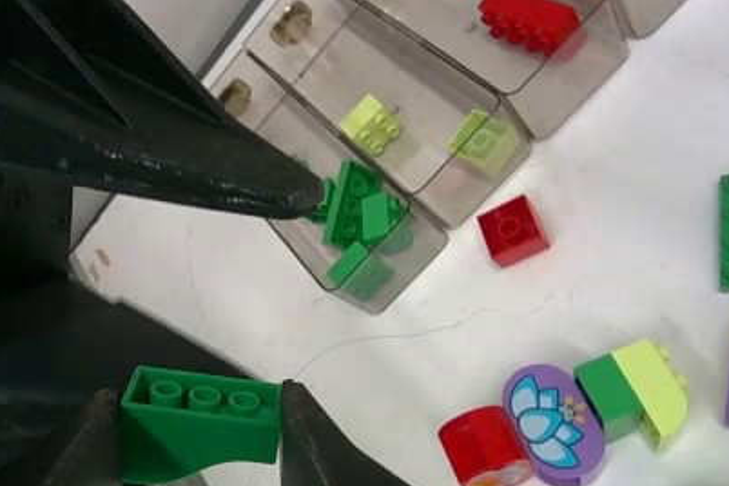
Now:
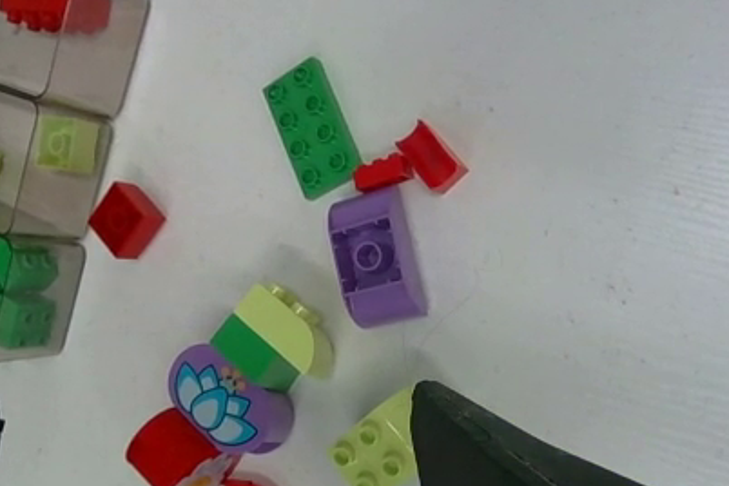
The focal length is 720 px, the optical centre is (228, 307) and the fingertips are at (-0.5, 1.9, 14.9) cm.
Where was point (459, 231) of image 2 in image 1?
out of view
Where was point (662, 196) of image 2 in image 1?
out of view
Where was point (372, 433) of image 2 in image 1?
out of view
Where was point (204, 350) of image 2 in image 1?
[555, 373]
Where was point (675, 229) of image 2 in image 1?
out of view
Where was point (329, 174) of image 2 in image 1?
out of view
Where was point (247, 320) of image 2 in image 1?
[623, 367]
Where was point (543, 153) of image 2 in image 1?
out of view
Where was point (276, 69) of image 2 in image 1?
out of view
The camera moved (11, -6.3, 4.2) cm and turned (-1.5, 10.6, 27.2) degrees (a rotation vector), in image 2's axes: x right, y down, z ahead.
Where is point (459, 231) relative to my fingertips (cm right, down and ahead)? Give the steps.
Same point in image 1: out of view, so can't triangulate
Depth by eye ≈ 32.3 cm
Right of the camera = (x − centre x) × depth / focal length = (459 − 228) × 32.3 / 720 = 10.4 cm
Down from the camera = (y − centre y) × depth / focal length = (231 − 307) × 32.3 / 720 = -3.4 cm
From the fingertips = (right, down, depth) − fingertips = (10.4, -3.4, 32.3) − (-0.5, 1.9, 14.9) = (10.9, -5.3, 17.4) cm
Would closing now pinch that exact spot? no
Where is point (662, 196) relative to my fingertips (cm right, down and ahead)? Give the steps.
Same point in image 1: out of view, so can't triangulate
Depth by eye ≈ 27.8 cm
Right of the camera ≈ 17.0 cm
Down from the camera ≈ -4.4 cm
From the fingertips = (right, down, depth) − fingertips = (17.0, -4.4, 27.8) − (-0.5, 1.9, 14.9) = (17.5, -6.3, 12.9) cm
Would closing now pinch that exact spot? no
